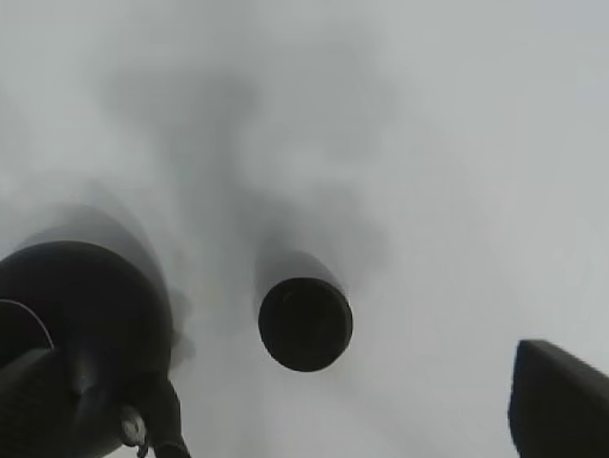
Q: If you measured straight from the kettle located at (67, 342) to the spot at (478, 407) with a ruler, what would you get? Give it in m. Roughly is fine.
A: 0.21m
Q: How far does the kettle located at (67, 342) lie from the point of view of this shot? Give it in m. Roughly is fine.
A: 0.29m
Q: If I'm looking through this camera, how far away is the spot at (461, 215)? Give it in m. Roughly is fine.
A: 0.32m
